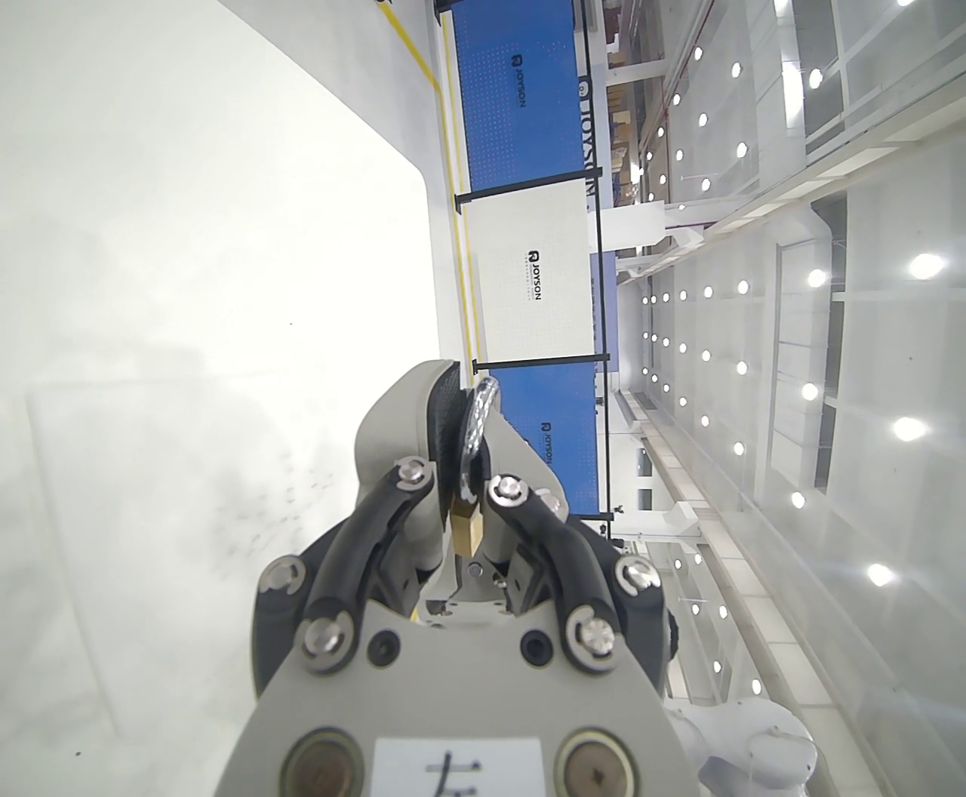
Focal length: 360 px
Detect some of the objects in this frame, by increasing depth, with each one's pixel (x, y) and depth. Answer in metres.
blue partition panel: [517, 65], 2.460 m
white partition panel: [531, 266], 2.840 m
blue partition panel: [552, 407], 3.075 m

